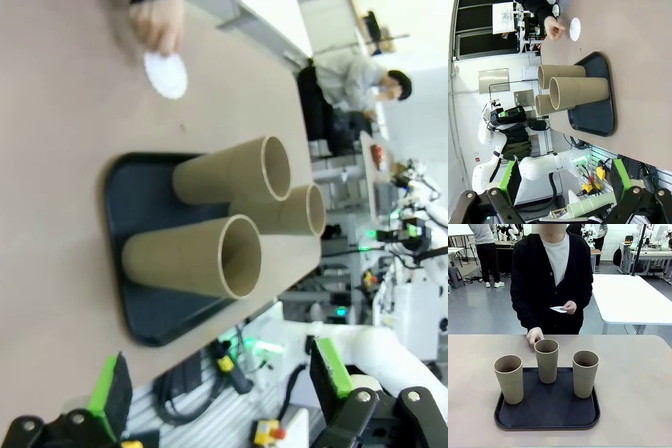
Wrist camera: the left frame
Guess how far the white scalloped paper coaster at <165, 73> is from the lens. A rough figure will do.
50 centimeters
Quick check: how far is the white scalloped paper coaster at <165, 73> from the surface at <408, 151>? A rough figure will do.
485 centimeters
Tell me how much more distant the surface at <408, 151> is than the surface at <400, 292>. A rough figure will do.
217 centimeters
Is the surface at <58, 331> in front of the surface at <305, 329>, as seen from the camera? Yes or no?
yes
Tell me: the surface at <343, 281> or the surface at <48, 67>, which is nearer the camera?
the surface at <48, 67>
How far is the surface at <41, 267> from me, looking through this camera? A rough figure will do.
32 centimeters
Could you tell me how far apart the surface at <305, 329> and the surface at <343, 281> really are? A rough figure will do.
179 centimeters
